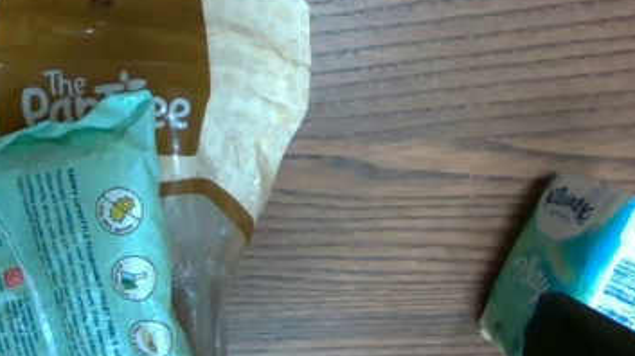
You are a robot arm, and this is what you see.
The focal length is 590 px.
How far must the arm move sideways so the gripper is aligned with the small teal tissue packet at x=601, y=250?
Roughly 12.2 cm to the right.
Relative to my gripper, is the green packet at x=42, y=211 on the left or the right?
Going by the photo, left.
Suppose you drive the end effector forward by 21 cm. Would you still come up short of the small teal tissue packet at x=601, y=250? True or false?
false
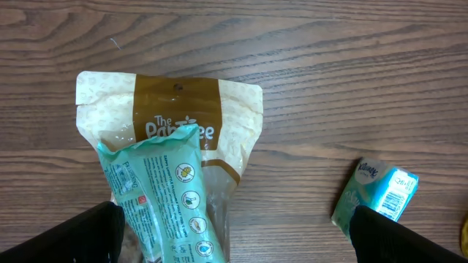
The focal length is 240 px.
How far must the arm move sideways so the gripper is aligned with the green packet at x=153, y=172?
Roughly 5.4 cm to the left.
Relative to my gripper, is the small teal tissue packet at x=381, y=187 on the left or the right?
Going by the photo, right.
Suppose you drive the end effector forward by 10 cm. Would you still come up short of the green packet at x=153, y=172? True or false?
false
